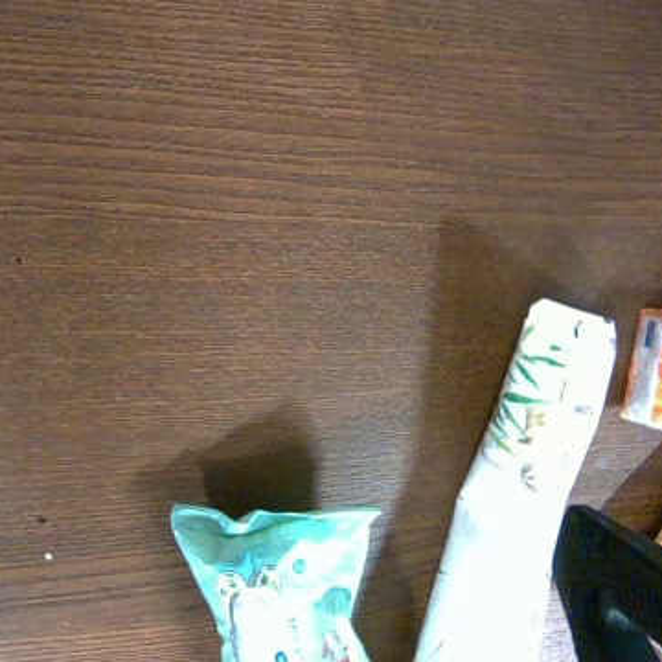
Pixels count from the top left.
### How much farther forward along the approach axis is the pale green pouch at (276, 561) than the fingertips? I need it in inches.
That'd be 3.8 in.

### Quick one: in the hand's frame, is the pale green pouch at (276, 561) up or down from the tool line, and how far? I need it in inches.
Go 4.2 in down.

